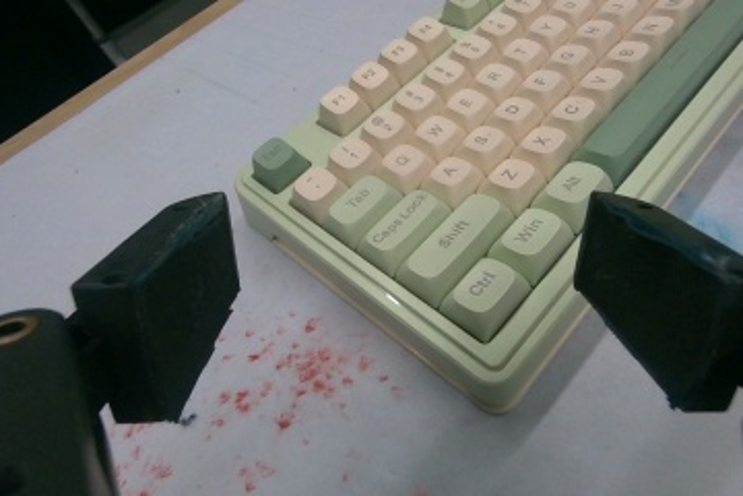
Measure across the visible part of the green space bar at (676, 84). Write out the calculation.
Actual span ≈ 1.6 cm
Edge pixels: (656, 66), (690, 96)
Span in the image = sqrt((690 - 656)^2 + (96 - 66)^2) = 45 px
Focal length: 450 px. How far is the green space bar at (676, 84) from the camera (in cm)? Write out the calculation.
Depth = focal length * actual span / span in the image = 450 * 1.6 / 45 = 16.0 cm
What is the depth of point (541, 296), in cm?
13.1
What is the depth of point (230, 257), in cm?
9.9
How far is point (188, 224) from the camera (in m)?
0.086
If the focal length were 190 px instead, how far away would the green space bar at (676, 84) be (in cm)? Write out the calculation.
Depth = focal length * actual span / span in the image = 190 * 1.6 / 45 = 6.8 cm
